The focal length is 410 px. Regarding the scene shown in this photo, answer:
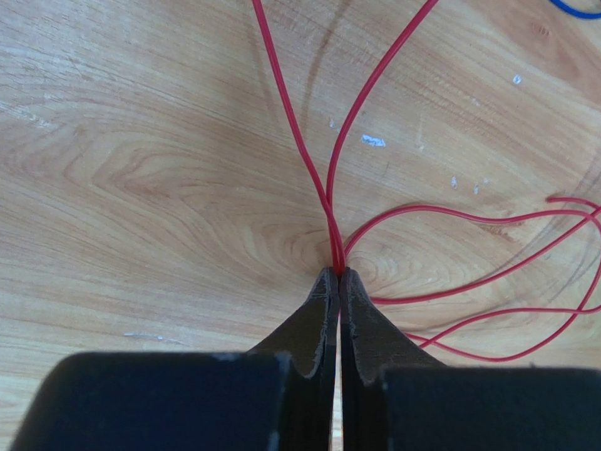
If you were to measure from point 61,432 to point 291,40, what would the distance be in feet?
0.339

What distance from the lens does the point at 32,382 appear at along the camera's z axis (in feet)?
0.475

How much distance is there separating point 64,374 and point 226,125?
3.63 inches

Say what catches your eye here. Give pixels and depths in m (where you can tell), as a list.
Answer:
- red cable (337,246)
- wooden table (76,141): 0.111 m

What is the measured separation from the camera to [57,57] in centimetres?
10.1

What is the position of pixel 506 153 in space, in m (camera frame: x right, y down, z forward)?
(0.076, -0.027, 0.144)

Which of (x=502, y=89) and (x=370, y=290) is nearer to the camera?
(x=502, y=89)

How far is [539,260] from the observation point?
6.97 inches

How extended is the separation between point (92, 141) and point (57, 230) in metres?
0.029

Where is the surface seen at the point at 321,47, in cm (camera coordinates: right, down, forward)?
(0.6, -4.9, 11.2)

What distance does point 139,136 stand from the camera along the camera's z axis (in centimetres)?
11.4

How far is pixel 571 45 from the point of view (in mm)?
129

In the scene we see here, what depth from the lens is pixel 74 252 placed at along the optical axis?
126 mm

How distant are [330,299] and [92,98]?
0.080m

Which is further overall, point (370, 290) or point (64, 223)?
point (370, 290)

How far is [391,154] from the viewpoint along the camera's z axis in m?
0.133

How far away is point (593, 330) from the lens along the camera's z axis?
0.718ft
